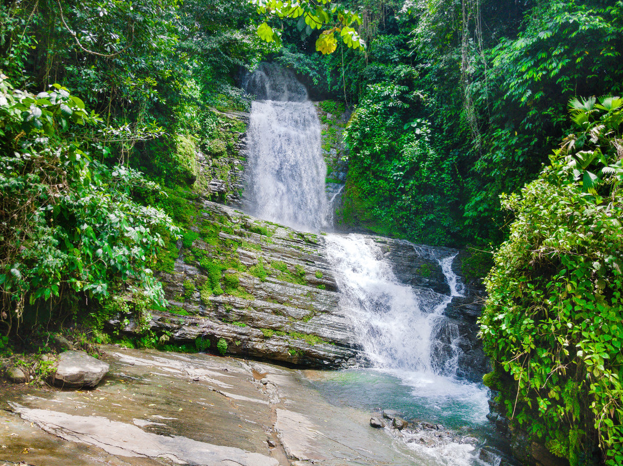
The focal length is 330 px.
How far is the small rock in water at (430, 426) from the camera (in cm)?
530.5
